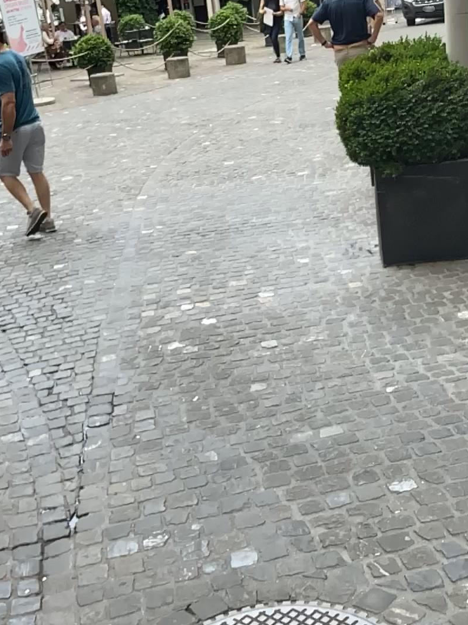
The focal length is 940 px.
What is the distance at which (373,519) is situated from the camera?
2.93 metres

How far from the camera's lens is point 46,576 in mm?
2915

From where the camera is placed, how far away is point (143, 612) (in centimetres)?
266

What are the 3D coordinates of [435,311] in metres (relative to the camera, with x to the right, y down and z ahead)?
(1.01, -0.01, 4.66)

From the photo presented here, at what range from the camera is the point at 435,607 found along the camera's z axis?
246 centimetres

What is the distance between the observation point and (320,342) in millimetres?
4491

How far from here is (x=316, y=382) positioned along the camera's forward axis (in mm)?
4047

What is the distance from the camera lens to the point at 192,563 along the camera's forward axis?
113 inches

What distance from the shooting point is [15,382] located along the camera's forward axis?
4.61 meters

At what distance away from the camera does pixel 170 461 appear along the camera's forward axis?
3562 millimetres
